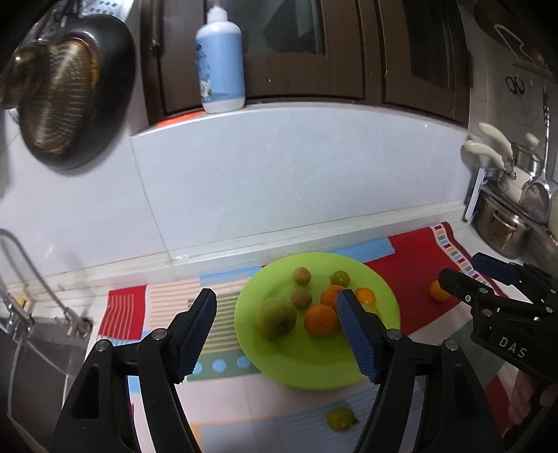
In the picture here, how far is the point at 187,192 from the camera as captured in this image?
10.63 inches

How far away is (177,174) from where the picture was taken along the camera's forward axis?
25.1cm

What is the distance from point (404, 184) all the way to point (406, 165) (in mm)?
37

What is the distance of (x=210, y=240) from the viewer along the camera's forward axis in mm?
322

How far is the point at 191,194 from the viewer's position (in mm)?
273

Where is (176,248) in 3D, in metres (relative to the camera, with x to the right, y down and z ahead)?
(-0.159, 0.018, 0.314)

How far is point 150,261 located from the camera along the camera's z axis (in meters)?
0.312

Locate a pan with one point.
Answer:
(69, 91)

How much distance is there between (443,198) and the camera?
1.297ft

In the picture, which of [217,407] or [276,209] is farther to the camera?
[276,209]

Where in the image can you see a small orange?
(438, 291)

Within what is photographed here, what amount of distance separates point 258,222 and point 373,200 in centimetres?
20.5

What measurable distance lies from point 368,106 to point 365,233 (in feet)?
0.737

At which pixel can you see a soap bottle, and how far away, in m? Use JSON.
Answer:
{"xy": [220, 59], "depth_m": 0.185}

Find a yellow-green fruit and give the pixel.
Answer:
(340,419)

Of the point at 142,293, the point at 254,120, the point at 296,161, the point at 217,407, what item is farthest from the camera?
the point at 142,293

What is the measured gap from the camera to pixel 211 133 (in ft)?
0.766

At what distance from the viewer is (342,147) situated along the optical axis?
282 mm

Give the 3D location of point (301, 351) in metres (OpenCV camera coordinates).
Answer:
(0.029, 0.137, 0.229)

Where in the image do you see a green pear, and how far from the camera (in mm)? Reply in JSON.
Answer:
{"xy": [276, 318], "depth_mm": 228}

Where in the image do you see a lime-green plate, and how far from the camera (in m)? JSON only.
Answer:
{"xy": [306, 369], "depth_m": 0.203}

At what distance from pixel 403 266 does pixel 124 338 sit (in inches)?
18.64
